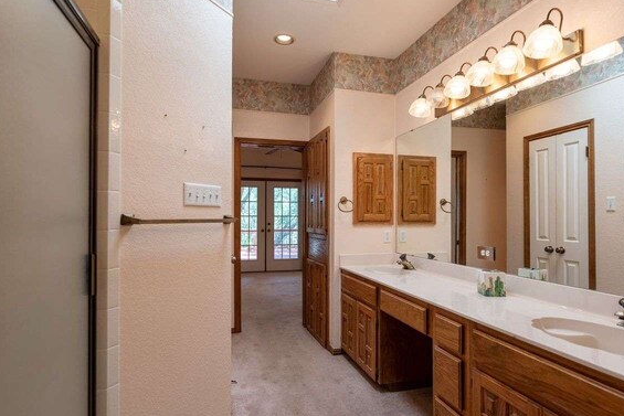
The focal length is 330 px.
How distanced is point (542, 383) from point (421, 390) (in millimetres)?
1442

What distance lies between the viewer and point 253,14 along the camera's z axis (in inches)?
95.5

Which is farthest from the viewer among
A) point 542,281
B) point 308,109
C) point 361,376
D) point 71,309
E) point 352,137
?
point 308,109

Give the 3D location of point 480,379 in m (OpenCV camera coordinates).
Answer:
(0.70, 0.71, 1.39)

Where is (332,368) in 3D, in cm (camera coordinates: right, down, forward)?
(17, 129, 268)

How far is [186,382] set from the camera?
1.59 m

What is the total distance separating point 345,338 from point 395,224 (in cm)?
110

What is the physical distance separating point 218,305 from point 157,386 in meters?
0.45

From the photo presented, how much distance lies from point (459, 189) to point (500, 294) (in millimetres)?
858

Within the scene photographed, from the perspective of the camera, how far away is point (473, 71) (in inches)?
81.7

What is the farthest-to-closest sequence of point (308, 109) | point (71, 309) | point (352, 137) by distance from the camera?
point (308, 109) → point (352, 137) → point (71, 309)

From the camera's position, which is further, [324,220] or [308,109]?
[308,109]

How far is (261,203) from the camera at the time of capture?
281 inches

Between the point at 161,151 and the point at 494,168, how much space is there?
191 centimetres

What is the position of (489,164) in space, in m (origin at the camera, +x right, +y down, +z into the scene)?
(1.13, -0.27, 2.14)

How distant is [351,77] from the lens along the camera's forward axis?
3.00 meters

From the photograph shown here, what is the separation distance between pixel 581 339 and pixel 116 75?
2.08 meters

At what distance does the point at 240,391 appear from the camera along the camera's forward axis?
230 cm

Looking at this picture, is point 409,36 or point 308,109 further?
point 308,109

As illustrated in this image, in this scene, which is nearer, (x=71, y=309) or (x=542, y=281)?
(x=71, y=309)

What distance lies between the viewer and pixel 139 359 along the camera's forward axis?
1391mm

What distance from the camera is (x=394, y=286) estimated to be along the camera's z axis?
6.91 feet

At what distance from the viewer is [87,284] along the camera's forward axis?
1130mm
